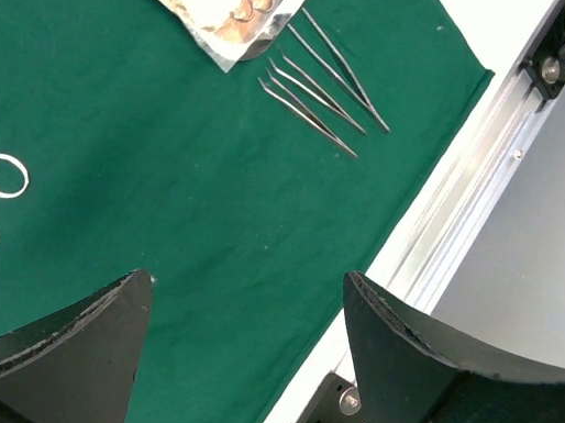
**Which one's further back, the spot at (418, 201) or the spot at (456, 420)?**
spot at (418, 201)

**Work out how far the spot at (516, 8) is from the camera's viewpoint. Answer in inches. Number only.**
19.6

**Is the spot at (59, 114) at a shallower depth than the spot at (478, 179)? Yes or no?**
Yes.

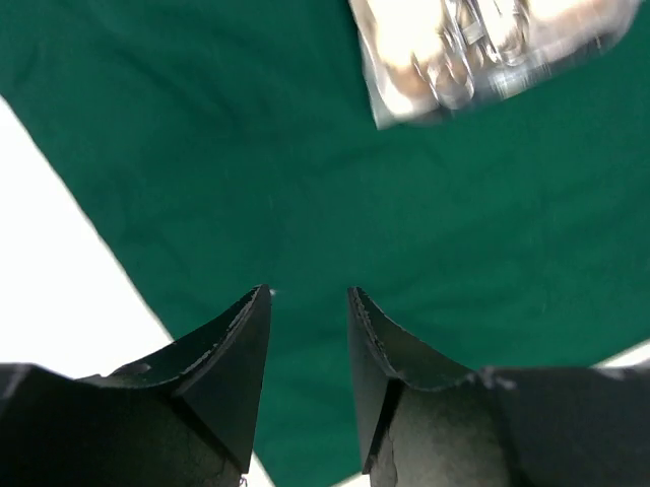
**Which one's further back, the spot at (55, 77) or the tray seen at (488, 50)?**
tray seen at (488, 50)

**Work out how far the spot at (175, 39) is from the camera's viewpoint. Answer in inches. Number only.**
8.4

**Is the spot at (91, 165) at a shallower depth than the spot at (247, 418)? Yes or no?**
No.

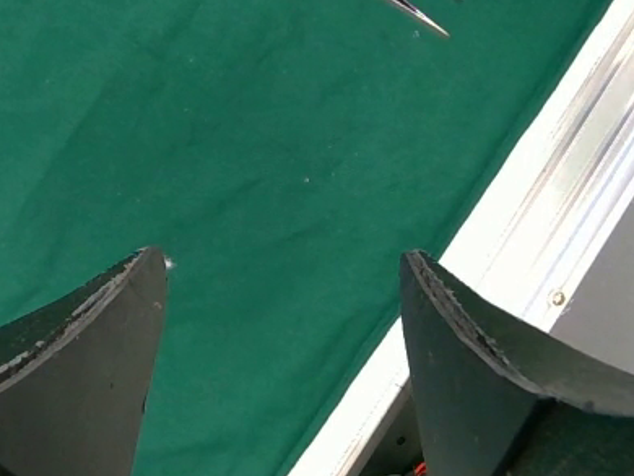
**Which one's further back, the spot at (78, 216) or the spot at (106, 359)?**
spot at (78, 216)

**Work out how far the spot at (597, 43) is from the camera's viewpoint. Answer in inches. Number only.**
16.4

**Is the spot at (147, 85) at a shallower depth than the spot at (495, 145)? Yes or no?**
Yes.

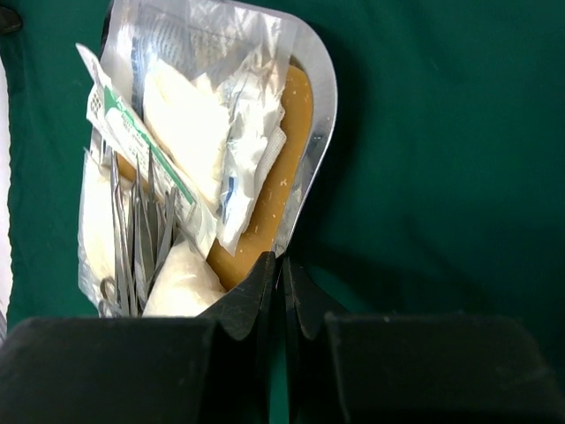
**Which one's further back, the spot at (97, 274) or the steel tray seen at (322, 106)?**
spot at (97, 274)

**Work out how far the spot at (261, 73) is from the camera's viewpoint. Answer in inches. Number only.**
5.4

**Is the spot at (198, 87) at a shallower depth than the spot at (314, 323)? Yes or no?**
No.

